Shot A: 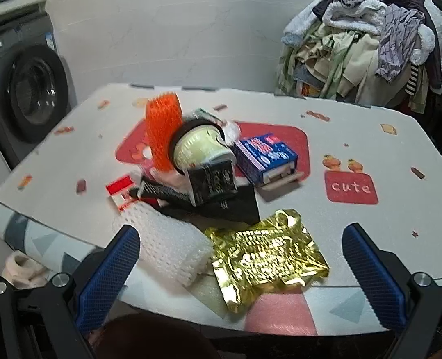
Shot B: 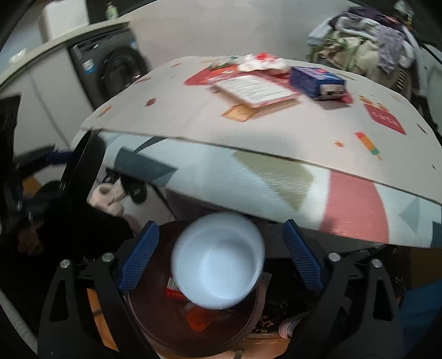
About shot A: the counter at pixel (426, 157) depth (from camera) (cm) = 42.6
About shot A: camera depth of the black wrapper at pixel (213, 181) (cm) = 32.5
